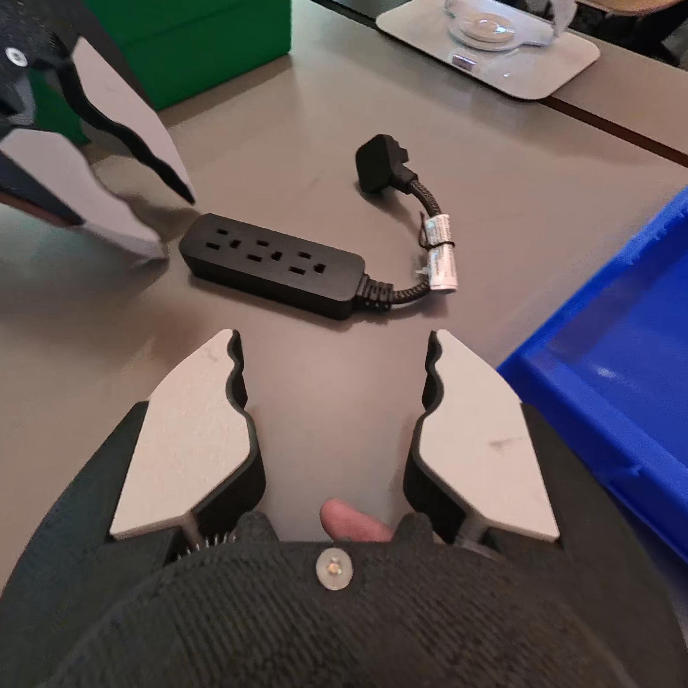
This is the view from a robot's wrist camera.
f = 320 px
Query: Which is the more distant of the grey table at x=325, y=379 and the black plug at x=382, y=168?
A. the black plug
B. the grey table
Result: A. the black plug
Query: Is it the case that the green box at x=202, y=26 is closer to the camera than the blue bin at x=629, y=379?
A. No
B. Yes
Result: A. No
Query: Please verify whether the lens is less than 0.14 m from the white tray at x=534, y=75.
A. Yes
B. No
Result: B. No
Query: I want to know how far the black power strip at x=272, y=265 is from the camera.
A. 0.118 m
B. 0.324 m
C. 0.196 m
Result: C. 0.196 m
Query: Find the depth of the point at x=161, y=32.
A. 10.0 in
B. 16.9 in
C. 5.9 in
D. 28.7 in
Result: A. 10.0 in
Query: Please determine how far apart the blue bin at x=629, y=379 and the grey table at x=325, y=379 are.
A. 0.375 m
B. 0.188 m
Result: B. 0.188 m
